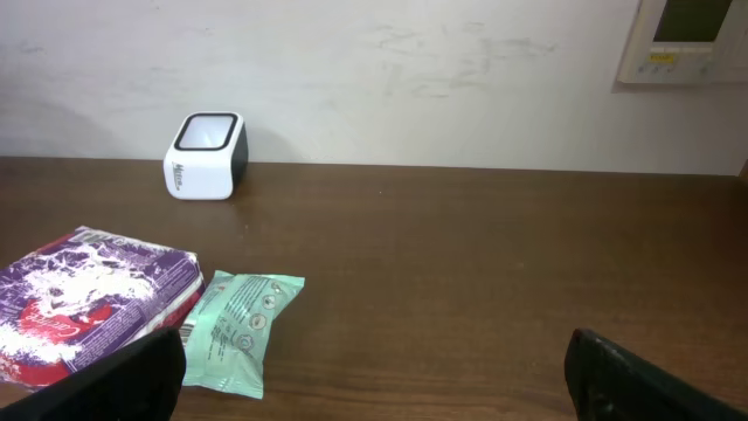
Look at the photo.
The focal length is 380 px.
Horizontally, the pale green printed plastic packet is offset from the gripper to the left.
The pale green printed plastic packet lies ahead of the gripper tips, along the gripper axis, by 130 mm.
